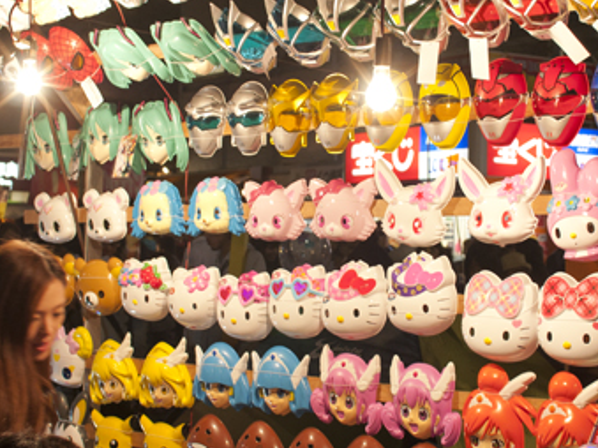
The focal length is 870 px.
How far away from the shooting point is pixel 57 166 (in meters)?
3.53

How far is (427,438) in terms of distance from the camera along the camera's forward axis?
2609 mm

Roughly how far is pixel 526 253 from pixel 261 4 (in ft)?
5.33

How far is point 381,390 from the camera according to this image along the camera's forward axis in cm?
267

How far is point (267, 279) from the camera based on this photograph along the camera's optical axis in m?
2.89

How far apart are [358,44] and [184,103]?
0.90 m

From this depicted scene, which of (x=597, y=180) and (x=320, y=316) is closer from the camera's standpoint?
(x=597, y=180)

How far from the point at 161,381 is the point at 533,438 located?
53.1 inches

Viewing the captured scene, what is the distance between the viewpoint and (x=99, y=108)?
338cm

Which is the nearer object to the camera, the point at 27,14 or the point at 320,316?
the point at 320,316

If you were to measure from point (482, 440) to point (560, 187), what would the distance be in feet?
2.38

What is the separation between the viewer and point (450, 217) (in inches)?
102

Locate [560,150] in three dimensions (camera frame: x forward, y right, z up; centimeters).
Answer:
(237, 72, 20)

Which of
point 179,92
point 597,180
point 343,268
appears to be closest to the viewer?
point 597,180

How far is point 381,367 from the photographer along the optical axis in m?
2.68

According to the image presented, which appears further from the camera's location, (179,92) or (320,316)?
(179,92)

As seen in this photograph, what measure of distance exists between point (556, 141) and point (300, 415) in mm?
1192

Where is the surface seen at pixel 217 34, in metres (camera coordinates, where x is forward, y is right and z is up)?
(2.91, -0.27, 0.63)

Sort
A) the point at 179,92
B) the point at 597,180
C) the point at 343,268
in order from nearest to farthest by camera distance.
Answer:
the point at 597,180 < the point at 343,268 < the point at 179,92

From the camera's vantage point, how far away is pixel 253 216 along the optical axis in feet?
9.48

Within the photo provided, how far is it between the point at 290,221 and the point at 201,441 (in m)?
0.83

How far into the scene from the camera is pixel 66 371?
11.2 feet

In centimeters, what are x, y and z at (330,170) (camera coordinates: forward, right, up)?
(285, 10, 18)
